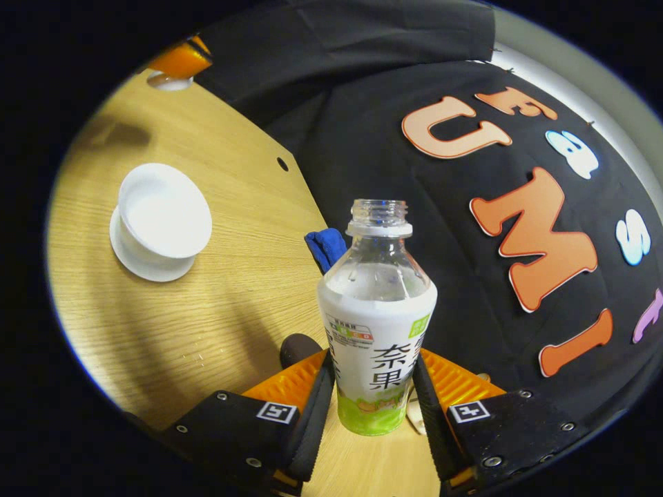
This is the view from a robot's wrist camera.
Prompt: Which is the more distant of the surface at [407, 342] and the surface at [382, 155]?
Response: The surface at [382, 155].

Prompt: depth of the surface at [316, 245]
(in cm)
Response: 38.8 centimeters.

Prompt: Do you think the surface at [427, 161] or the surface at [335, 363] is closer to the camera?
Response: The surface at [335, 363].

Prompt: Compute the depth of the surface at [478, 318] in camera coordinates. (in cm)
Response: 38.6 centimeters.

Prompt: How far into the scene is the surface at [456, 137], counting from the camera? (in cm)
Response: 46.2 centimeters.

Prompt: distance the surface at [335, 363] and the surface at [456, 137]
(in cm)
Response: 64.0 centimeters.

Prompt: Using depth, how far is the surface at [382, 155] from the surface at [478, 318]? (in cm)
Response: 52.6 centimeters.

